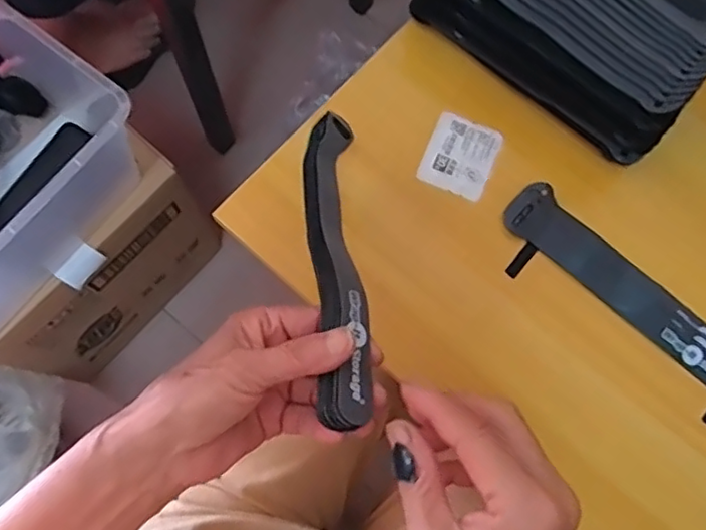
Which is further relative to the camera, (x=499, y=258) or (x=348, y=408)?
(x=499, y=258)

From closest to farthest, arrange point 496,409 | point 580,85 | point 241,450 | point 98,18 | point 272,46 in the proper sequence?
point 496,409, point 241,450, point 580,85, point 98,18, point 272,46

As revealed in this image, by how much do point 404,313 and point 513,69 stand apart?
0.195 meters

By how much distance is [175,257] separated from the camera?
82.2 cm

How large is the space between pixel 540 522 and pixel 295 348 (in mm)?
126

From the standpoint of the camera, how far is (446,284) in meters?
0.440

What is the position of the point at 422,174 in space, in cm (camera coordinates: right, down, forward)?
(5.1, -6.6, 44.5)

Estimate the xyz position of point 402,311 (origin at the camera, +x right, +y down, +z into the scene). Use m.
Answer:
(0.036, 0.034, 0.445)

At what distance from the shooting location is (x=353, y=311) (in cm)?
30.5

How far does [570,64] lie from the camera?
41.6 cm

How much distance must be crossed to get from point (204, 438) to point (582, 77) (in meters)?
0.333

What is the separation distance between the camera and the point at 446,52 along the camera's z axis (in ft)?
1.555

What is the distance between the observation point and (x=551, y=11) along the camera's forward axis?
407 mm

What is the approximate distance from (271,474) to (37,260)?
1.072 ft

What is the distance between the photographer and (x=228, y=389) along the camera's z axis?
10.88 inches

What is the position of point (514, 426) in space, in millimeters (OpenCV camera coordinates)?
(72, 71, 271)

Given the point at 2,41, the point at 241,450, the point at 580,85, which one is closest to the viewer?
the point at 241,450

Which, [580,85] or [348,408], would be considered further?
[580,85]

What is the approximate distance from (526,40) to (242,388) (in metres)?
0.312

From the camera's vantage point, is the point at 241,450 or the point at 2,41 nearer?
the point at 241,450

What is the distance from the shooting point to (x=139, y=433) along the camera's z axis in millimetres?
277

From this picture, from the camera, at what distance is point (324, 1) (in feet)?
3.182

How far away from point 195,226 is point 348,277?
53.3 centimetres
